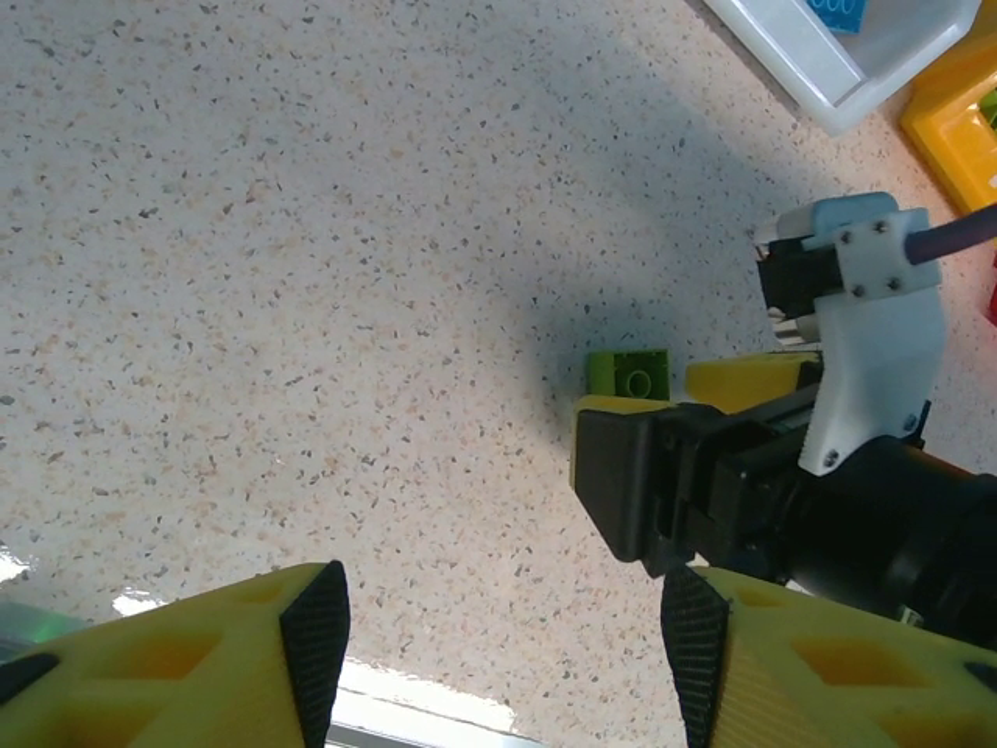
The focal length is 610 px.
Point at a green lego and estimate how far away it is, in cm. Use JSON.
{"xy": [634, 374], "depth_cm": 27.4}
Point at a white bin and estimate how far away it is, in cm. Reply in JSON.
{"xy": [838, 77], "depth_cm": 30.1}
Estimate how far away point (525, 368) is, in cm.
27.4
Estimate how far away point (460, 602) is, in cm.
26.1
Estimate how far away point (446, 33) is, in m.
0.258
